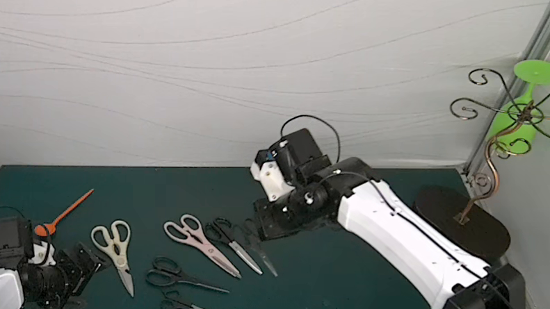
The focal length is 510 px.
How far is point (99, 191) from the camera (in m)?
1.190
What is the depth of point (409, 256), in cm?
57.5
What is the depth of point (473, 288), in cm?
53.9
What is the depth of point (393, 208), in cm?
60.4
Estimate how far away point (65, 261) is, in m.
0.839
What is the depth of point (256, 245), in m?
0.893
